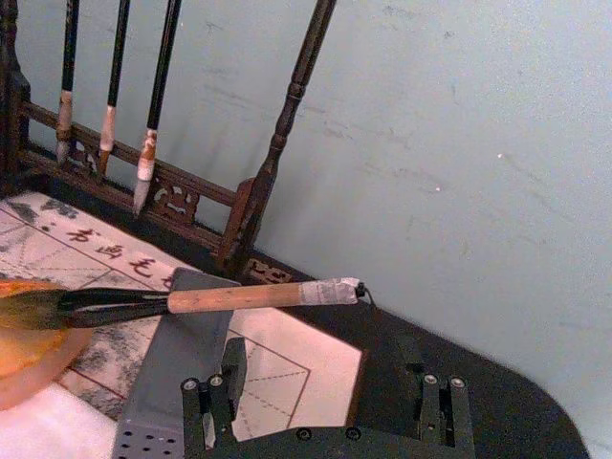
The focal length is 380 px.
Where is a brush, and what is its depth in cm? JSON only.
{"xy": [36, 308], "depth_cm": 21.9}
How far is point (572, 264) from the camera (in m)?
0.37
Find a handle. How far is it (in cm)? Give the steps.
Position in the image: (332, 291)
Edge pixels: (168, 300), (355, 290)
Size in the image = sqrt((355 - 168)^2 + (300 - 290)^2) = 187 px
Physical size: about 11.1 cm
Distance from the camera = focal length * physical size / size in the image = 380 * 11.1 / 187 = 22.6 cm
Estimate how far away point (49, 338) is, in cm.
23.9
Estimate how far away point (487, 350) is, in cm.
43.1
